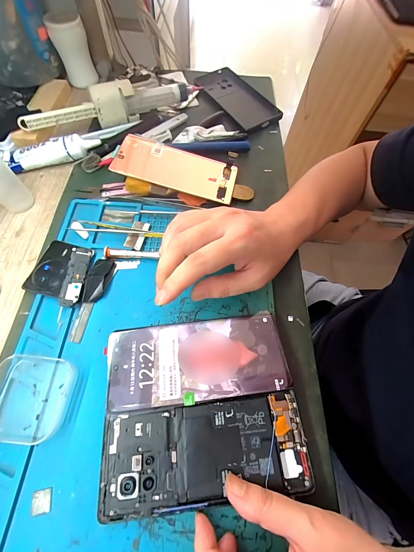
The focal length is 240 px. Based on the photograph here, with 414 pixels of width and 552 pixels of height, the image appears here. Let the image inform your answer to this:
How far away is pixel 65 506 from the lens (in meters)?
0.179

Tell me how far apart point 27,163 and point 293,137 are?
1055 millimetres

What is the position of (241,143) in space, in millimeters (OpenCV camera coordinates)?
(51, -197, 354)

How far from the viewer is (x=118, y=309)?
247 mm

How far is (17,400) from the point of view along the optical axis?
0.674ft

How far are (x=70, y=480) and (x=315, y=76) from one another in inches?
48.53

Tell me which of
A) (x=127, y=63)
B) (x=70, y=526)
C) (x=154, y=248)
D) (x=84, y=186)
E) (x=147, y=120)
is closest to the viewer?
(x=70, y=526)

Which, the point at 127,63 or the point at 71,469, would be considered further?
the point at 127,63

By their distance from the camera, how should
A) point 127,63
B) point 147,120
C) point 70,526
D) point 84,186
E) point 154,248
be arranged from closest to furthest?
point 70,526
point 154,248
point 84,186
point 147,120
point 127,63

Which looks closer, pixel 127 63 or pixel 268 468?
pixel 268 468

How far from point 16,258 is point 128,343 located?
173 millimetres

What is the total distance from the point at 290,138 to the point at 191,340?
44.62 inches

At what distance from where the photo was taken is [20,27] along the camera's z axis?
1.091 ft

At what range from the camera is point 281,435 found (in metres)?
0.199

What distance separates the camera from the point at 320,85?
0.897 meters

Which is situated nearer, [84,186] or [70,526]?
[70,526]

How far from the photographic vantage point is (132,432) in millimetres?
195

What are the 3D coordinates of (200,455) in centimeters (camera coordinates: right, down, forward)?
(-0.5, 14.3, 18.9)

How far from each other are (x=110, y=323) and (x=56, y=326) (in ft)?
0.171

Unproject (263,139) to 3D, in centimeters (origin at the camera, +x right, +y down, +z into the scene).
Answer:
(8.8, -21.2, 37.1)

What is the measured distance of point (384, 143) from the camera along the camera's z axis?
0.298 metres

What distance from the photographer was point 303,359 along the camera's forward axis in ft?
0.770

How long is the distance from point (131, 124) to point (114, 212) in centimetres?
16.6
